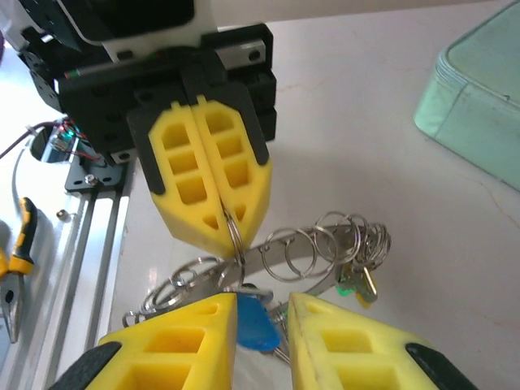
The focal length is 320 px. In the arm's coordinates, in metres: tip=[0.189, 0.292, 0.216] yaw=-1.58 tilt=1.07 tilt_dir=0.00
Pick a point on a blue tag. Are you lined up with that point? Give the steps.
Blue tag: at (256, 325)
Where the gripper would land, going straight down: (264, 336)
Gap right in the picture ≈ -0.004 m
Gap up in the picture ≈ 0.004 m
Picture right, in the arm's axes = (cos(yaw), sin(yaw)) = (cos(-1.58), sin(-1.58)) = (-0.009, -1.000)
Picture up, in the arm's axes = (-sin(yaw), cos(yaw)) = (1.000, -0.009)
Move = gap right · picture right + gap up · picture up = -0.004 · (-0.009, -1.000) + 0.004 · (1.000, -0.009) = (0.004, 0.004) m
New position = tip + move = (0.189, 0.292) + (0.004, 0.004) = (0.193, 0.296) m
Distance to move = √(0.004² + 0.004²) = 0.006 m
Lined up (within 0.02 m)? 0.006 < 0.02, so yes
